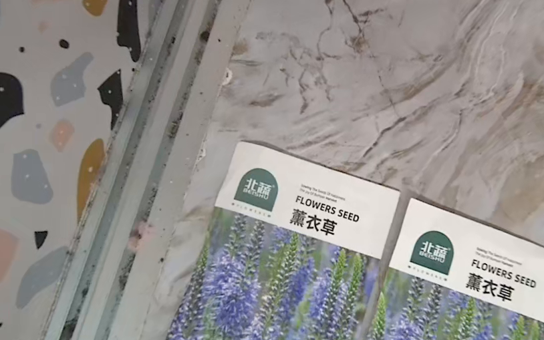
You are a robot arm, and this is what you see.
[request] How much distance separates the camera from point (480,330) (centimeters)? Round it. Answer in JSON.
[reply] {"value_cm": 25}
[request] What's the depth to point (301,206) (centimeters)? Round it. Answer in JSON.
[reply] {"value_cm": 29}
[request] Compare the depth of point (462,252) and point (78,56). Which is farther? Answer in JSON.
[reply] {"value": "point (78,56)"}
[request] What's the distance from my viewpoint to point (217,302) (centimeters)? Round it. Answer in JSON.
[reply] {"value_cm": 29}
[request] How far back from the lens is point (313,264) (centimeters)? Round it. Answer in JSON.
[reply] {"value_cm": 28}
